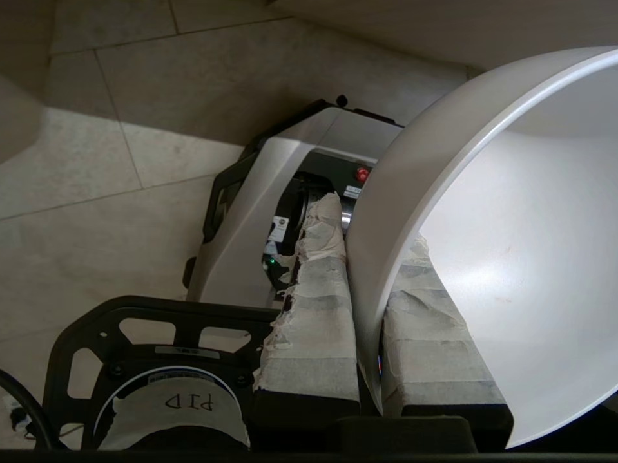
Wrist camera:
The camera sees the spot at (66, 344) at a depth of 28.1 centimetres.
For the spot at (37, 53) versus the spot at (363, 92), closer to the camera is the spot at (37, 53).
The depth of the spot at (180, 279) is 117.8 centimetres.
